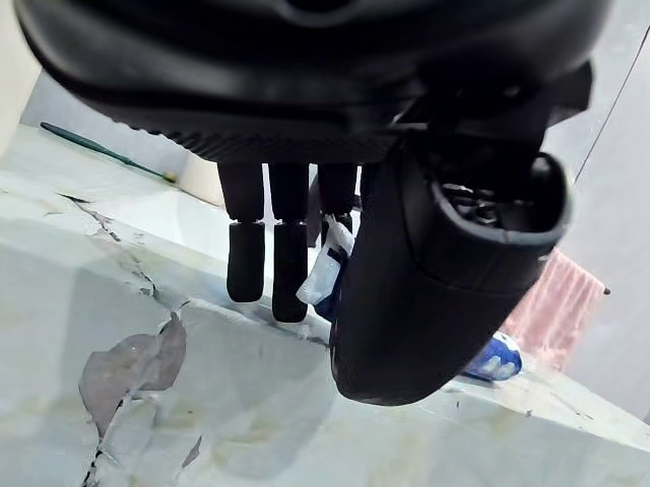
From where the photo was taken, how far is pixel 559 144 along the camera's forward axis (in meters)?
0.762

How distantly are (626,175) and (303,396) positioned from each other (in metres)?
1.121

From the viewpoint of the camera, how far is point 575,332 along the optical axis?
2.912ft

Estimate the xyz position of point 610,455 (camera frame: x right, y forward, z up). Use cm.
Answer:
(19.3, 21.3, -14.1)

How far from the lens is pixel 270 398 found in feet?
0.431

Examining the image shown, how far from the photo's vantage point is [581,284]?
0.849 metres

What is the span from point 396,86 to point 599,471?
0.301 metres

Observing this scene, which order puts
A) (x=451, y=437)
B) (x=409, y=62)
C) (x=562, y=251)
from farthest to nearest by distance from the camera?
(x=562, y=251), (x=451, y=437), (x=409, y=62)

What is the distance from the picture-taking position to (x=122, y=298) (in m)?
0.109

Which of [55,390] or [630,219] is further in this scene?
[630,219]

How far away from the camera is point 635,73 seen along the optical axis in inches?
29.75

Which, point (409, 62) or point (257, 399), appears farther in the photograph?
point (257, 399)

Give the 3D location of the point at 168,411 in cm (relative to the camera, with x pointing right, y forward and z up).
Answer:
(-6.6, 12.0, -6.1)

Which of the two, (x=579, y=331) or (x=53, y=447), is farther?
(x=579, y=331)

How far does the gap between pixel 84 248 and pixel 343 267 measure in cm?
10.4

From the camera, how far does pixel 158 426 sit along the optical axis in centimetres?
12.1

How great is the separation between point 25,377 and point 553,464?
277 mm

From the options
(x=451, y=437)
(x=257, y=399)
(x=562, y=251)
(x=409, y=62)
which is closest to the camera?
(x=409, y=62)

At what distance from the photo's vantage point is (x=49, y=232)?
12.2 centimetres

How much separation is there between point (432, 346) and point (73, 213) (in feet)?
0.594

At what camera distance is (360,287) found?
6.5 centimetres

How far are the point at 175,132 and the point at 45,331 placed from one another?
0.305ft

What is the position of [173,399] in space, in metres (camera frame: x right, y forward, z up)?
(-0.064, 0.120, -0.056)
